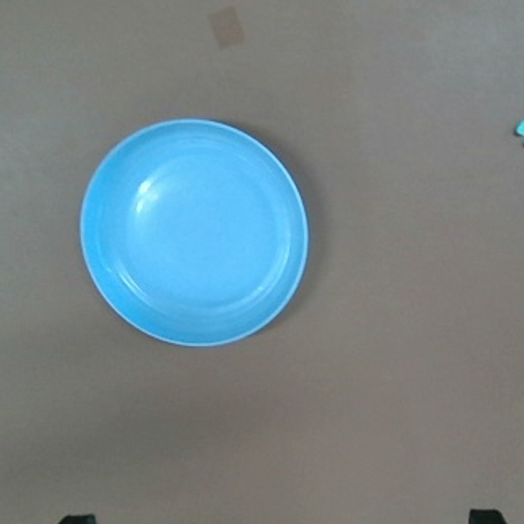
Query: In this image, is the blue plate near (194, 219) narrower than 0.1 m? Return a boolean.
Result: False
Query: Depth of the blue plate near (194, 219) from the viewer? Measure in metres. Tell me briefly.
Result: 0.563 m, roughly.
